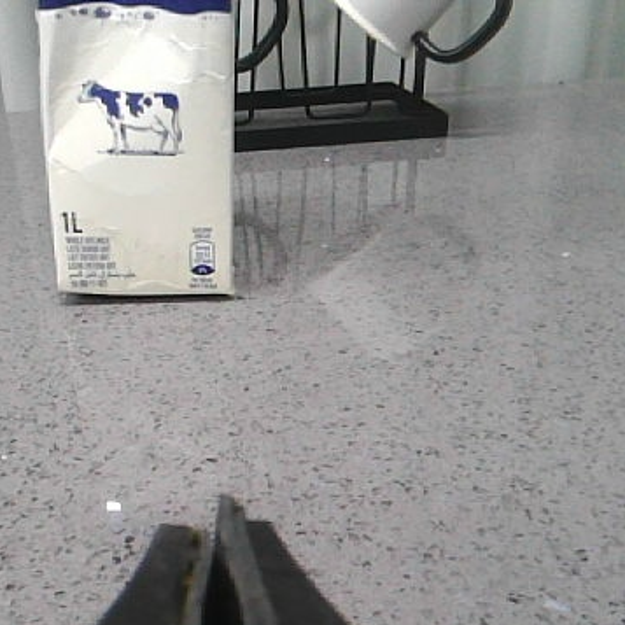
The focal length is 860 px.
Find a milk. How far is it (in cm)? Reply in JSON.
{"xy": [133, 74], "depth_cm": 31.6}
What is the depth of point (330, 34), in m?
0.697
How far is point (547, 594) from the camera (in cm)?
20.0
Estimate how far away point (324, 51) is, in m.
0.701
